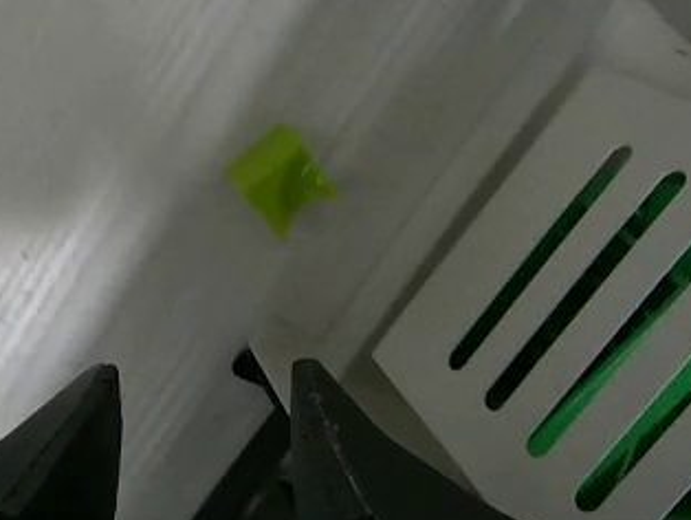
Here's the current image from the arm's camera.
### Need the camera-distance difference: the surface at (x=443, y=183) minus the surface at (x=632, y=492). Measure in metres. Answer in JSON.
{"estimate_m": 0.08}

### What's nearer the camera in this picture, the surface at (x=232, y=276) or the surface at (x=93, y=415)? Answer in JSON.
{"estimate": "surface at (x=93, y=415)"}

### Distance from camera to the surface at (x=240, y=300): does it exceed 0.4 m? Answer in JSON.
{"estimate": false}

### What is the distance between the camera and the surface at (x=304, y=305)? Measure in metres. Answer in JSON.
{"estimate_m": 0.20}

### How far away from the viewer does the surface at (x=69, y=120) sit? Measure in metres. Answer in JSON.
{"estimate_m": 0.16}

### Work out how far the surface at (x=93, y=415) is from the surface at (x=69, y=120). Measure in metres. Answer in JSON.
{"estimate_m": 0.07}

